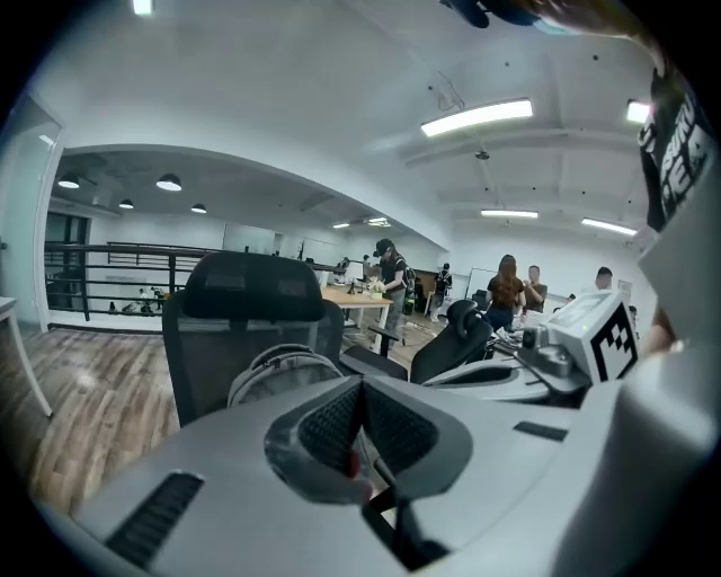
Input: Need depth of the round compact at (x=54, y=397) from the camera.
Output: I can't answer that: there isn't a round compact in the photo.
Input: farther from camera: the chair at (x=242, y=296) or the point at (x=483, y=291)?
Output: The point at (x=483, y=291).
Input: What is the depth value of the point at (x=395, y=216)?
Output: 324 cm.
